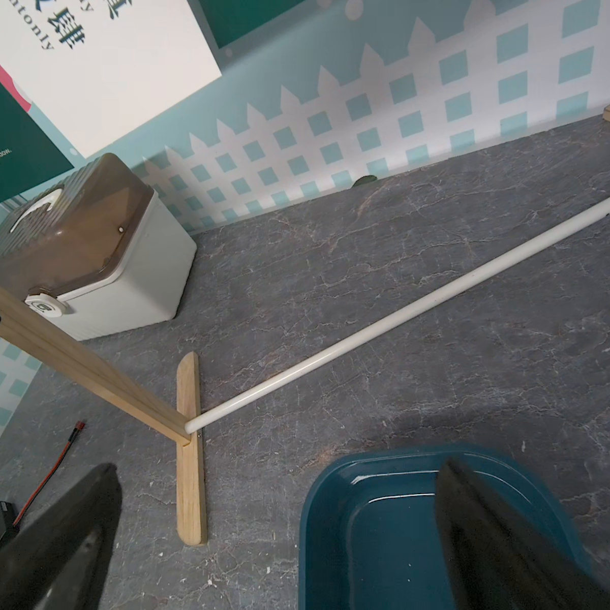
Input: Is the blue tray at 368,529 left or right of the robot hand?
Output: Right.
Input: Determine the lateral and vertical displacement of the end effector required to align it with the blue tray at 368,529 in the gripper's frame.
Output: You'd move 7.4 cm right and 19.9 cm down.
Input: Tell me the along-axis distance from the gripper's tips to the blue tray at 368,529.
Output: About 11.1 cm along the axis.
